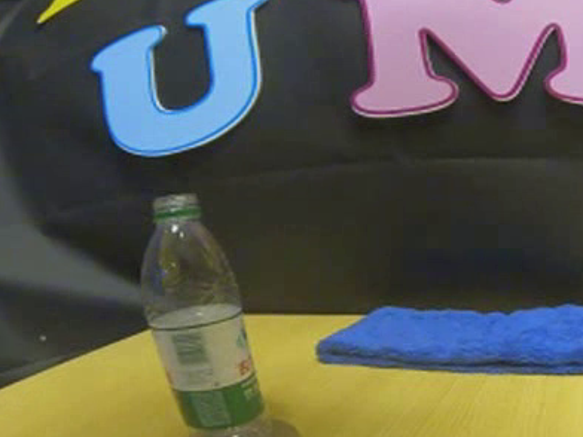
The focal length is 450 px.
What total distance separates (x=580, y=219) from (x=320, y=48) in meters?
0.397

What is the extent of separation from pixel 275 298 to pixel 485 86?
0.462 meters

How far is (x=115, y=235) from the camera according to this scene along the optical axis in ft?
2.530

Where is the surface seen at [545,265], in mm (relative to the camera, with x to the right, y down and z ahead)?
(302, 51, 481)

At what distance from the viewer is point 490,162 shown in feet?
1.579

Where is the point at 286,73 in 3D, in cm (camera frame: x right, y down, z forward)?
(-2.4, -22.4, 56.1)

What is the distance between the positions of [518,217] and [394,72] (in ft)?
0.821

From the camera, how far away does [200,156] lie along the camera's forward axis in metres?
0.671

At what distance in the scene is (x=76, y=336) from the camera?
2.628 feet

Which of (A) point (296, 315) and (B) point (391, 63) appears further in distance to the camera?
(A) point (296, 315)

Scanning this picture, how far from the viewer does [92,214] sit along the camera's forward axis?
0.750 m

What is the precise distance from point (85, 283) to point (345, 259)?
0.520 meters

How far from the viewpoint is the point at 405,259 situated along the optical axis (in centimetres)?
57.3

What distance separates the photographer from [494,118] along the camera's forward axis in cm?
46.2

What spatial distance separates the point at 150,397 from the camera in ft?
1.456

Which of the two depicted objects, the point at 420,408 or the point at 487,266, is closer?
the point at 420,408

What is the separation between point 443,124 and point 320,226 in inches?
9.02

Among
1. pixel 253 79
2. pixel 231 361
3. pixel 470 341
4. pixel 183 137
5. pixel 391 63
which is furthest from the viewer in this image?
pixel 183 137

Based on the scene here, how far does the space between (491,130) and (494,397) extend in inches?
13.09

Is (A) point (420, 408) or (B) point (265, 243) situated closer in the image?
(A) point (420, 408)

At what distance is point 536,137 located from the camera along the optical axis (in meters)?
0.446

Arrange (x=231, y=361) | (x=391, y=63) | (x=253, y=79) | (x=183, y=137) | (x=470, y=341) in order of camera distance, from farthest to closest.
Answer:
(x=183, y=137)
(x=253, y=79)
(x=391, y=63)
(x=470, y=341)
(x=231, y=361)

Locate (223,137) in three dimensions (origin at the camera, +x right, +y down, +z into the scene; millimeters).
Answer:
(-105, -142, 641)
